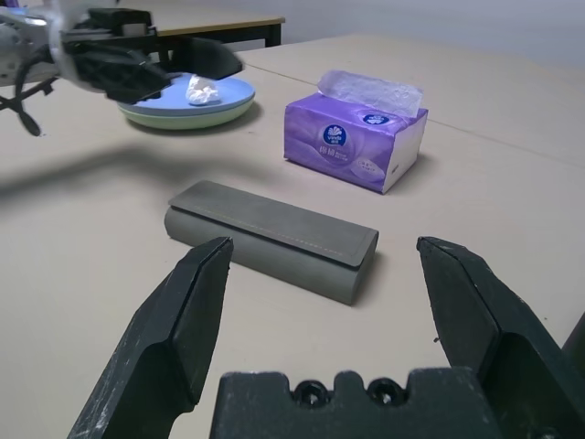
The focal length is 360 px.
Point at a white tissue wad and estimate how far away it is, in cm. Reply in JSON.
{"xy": [395, 98], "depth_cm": 34.6}
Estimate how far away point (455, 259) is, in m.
0.101
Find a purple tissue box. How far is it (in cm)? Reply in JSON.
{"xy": [356, 144], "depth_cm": 33.4}
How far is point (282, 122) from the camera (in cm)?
50.0
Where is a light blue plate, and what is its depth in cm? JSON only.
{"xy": [236, 91], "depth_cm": 54.5}
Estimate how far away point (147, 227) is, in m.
0.292
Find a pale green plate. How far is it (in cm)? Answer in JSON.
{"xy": [181, 123], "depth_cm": 44.1}
